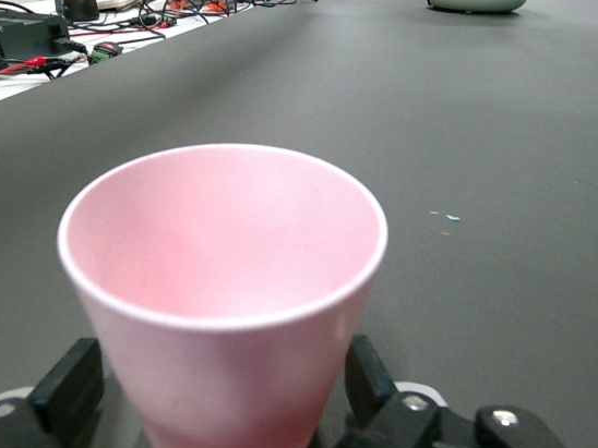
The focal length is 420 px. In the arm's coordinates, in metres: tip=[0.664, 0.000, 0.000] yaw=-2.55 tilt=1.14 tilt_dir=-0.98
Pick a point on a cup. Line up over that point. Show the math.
Cup: pixel (227, 299)
Going straight down, the gripper lands at: (225, 364)
Offset right in the image ~ 0.002 m
Offset up in the image ~ 0.010 m
Image right, in the arm's axes = (cos(yaw), sin(yaw)) = (cos(-2.55), sin(-2.55)) = (-0.830, -0.558)
Image up, in the arm's axes = (-sin(yaw), cos(yaw)) = (0.558, -0.830)
Move = offset right * image right + offset up * image up = 0.002 * (-0.830, -0.558) + 0.010 * (0.558, -0.830) = (0.004, -0.009) m
Goal = tip + move = (0.664, 0.000) + (0.004, -0.009) = (0.668, -0.009) m
Distance to move = sqrt(0.004**2 + (-0.009)**2) = 0.010 m
Lined up before moving (within 0.02 m)? 0.010 < 0.02, so yes
